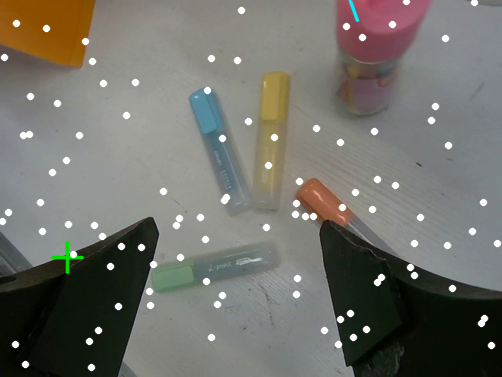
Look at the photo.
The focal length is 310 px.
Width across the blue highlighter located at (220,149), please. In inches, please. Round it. 1 inch.
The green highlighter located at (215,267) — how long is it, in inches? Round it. 5 inches.
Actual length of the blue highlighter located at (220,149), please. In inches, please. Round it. 5 inches.
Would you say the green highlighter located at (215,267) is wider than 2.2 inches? No.
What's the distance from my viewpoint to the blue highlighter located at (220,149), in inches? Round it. 11 inches.
